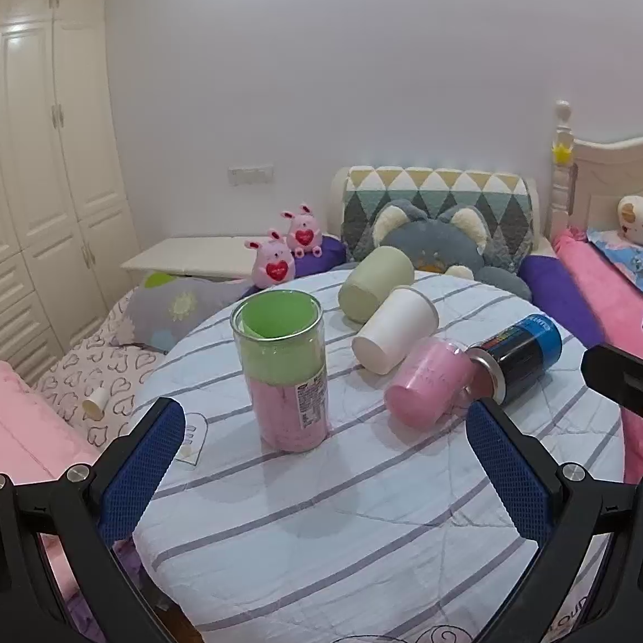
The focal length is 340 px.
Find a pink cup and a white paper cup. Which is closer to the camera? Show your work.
Pink cup: pixel (436, 371), depth ≈ 28.9 cm
White paper cup: pixel (406, 318), depth ≈ 36.9 cm
Comparison: 28.9 < 36.9
Answer: pink cup
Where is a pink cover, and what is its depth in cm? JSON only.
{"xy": [615, 301], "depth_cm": 67.6}
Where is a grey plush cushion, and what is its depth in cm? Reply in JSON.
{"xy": [165, 308], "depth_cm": 118.9}
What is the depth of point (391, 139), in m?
1.20
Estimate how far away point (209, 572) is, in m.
0.18
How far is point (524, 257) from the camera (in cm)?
97.9
